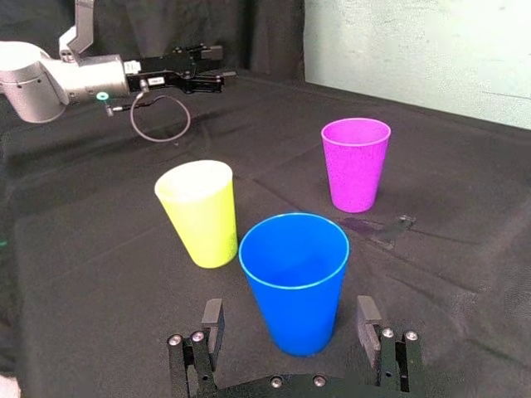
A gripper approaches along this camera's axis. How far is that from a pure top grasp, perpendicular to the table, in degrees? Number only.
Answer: 55
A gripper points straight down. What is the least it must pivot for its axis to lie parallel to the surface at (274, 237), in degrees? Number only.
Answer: 8
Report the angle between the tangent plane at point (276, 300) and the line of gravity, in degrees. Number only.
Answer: 6
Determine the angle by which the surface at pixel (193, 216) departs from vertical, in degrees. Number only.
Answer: 8
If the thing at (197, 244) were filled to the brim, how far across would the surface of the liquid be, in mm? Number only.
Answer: 58
